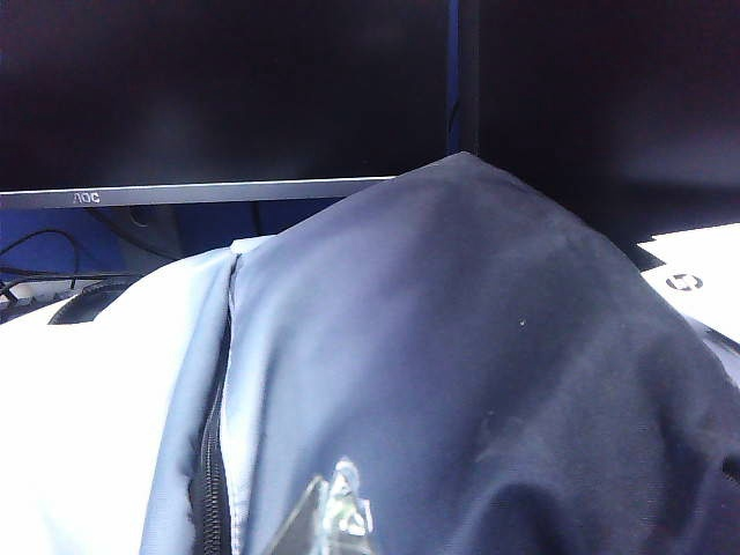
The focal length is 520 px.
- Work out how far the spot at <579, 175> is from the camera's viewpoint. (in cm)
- The camera is 40.9 centimetres from the spot at <579, 175>.
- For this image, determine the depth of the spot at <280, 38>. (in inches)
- 16.6 inches from the camera.
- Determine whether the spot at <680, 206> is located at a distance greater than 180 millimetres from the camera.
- yes
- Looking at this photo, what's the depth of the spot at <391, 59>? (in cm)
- It's 43.3 centimetres away.
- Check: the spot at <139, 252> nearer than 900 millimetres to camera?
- yes
